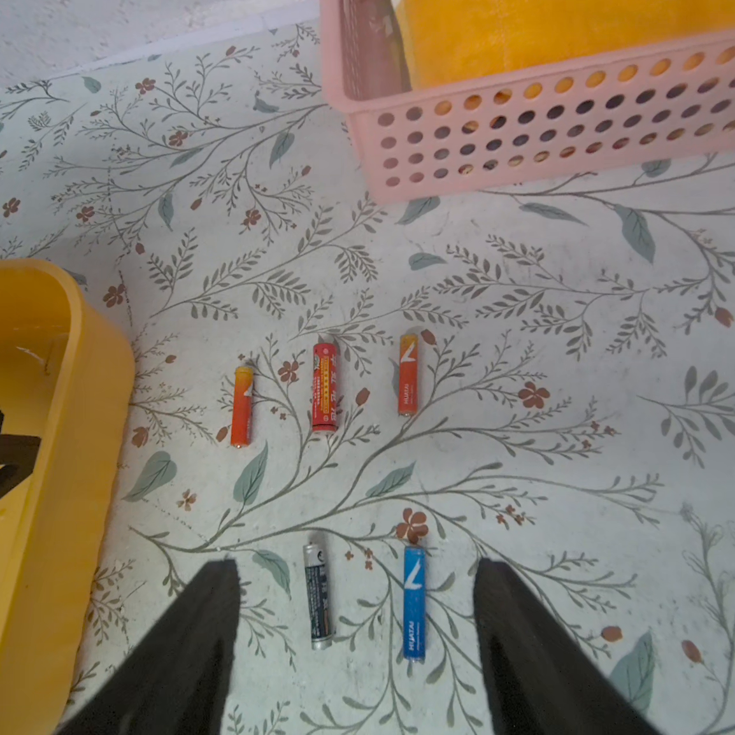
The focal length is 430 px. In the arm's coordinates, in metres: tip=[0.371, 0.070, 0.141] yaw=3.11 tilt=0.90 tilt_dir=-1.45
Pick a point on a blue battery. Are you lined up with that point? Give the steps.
Blue battery: pixel (412, 602)
Spot straight below the gripper: (402, 569)
Offset right in the picture: about 0.004 m
Offset up in the picture: about -0.013 m
Picture right, in the arm's axes = (cos(yaw), sin(yaw)) = (cos(3.11), sin(3.11)) = (-1.000, 0.032)
Picture up, in the arm's axes = (-sin(yaw), cos(yaw)) = (-0.032, -1.000)
Move = offset right * picture right + offset up * picture up = 0.004 * (-1.000, 0.032) + (-0.013) * (-0.032, -1.000) = (-0.004, 0.013) m
Goal = tip + move = (0.371, 0.070) + (-0.004, 0.013) = (0.367, 0.083) m
Distance to move = sqrt((-0.004)^2 + 0.013^2) = 0.014 m
Lined up (within 0.02 m)? 0.014 < 0.02, so yes
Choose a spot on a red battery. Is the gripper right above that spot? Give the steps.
Red battery: pixel (326, 386)
Spot straight below the gripper: (402, 569)
Offset right in the picture: about -0.039 m
Offset up in the picture: about 0.086 m
Picture right, in the arm's axes = (cos(yaw), sin(yaw)) = (cos(3.11), sin(3.11)) = (-1.000, 0.032)
Picture up, in the arm's axes = (-sin(yaw), cos(yaw)) = (-0.032, -1.000)
Move = offset right * picture right + offset up * picture up = -0.039 * (-1.000, 0.032) + 0.086 * (-0.032, -1.000) = (0.036, -0.087) m
Goal = tip + move = (0.371, 0.070) + (0.036, -0.087) = (0.407, -0.017) m
Distance to move = sqrt(0.036^2 + (-0.087)^2) = 0.094 m
Lined up (within 0.02 m)? 0.094 >= 0.02, so no
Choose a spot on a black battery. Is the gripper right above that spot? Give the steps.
Black battery: pixel (316, 596)
Spot straight below the gripper: (402, 569)
Offset right in the picture: about -0.042 m
Offset up in the picture: about -0.011 m
Picture right, in the arm's axes = (cos(yaw), sin(yaw)) = (cos(3.11), sin(3.11)) = (-1.000, 0.032)
Picture up, in the arm's axes = (-sin(yaw), cos(yaw)) = (-0.032, -1.000)
Move = offset right * picture right + offset up * picture up = -0.042 * (-1.000, 0.032) + (-0.011) * (-0.032, -1.000) = (0.042, 0.010) m
Goal = tip + move = (0.371, 0.070) + (0.042, 0.010) = (0.413, 0.080) m
Distance to move = sqrt(0.042^2 + 0.010^2) = 0.043 m
Lined up (within 0.02 m)? 0.043 >= 0.02, so no
